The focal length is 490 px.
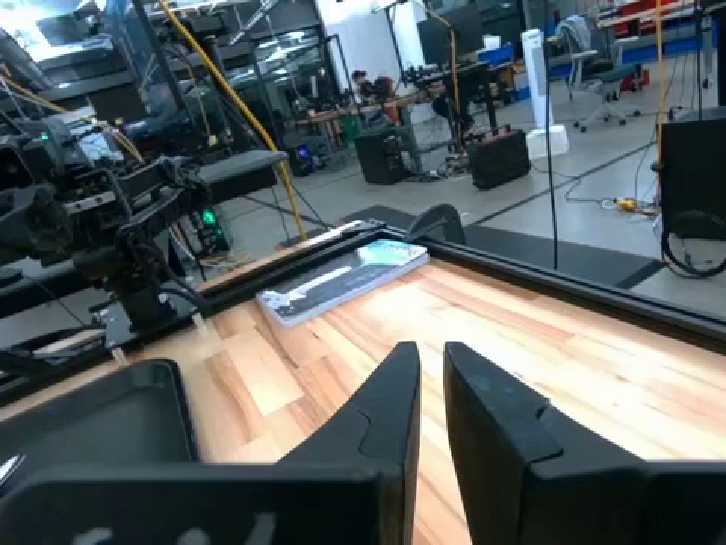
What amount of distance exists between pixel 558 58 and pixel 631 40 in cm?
102.4

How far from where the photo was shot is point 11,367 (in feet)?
2.058

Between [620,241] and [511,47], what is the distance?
3.200 meters

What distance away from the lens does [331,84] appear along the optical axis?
5000 millimetres

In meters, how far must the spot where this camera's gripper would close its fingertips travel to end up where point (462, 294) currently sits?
0.450

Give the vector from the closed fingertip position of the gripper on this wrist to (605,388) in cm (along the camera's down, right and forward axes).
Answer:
(6.7, 16.4, 24.2)

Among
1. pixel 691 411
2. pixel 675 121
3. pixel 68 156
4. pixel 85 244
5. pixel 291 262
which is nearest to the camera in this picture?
pixel 691 411

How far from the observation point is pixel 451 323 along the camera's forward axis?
0.498m

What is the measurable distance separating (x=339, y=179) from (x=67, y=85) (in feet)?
9.004

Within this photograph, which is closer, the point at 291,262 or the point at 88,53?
the point at 291,262

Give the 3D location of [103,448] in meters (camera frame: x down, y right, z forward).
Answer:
(0.165, -0.242, 0.467)

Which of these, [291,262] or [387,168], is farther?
[387,168]

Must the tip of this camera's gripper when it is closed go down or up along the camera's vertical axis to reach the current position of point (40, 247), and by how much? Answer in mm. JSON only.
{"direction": "up", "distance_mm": 42}

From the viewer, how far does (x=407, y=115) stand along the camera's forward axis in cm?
506.6

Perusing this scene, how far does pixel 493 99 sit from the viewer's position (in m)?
4.942

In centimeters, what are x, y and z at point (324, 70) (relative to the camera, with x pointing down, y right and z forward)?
(-204.7, -38.4, 497.6)

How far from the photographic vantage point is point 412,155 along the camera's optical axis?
5.152 m

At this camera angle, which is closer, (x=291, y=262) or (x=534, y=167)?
(x=291, y=262)

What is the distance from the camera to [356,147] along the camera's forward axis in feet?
17.485

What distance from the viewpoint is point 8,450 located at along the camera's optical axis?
0.512 metres

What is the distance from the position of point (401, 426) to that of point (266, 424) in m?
0.387

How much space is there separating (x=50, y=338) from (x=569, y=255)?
7.739 ft

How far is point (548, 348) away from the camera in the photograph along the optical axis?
41.3 cm

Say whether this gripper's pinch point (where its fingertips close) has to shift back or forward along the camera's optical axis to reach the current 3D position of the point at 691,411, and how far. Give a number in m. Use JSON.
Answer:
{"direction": "forward", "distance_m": 0.200}

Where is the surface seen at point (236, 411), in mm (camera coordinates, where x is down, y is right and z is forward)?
(129, -117, 462)

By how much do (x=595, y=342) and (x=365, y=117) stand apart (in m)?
5.204

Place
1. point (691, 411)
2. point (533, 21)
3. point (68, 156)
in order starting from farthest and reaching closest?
point (533, 21) > point (68, 156) > point (691, 411)
